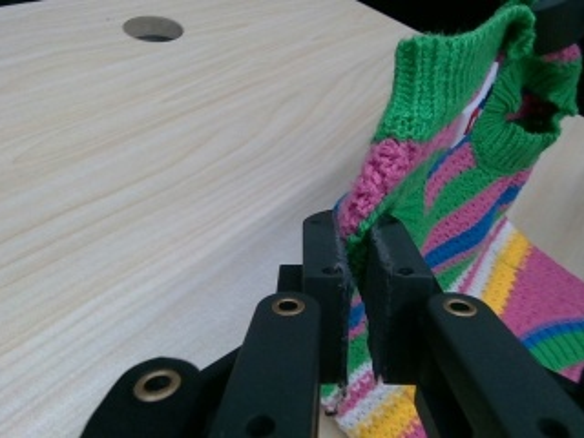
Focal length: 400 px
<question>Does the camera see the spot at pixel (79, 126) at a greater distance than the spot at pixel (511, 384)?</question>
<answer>yes</answer>
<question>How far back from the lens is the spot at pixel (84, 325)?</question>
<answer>7.0 inches</answer>
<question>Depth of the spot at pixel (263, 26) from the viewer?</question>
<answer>15.2 inches</answer>
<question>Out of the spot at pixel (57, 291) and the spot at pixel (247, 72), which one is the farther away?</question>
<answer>the spot at pixel (247, 72)</answer>
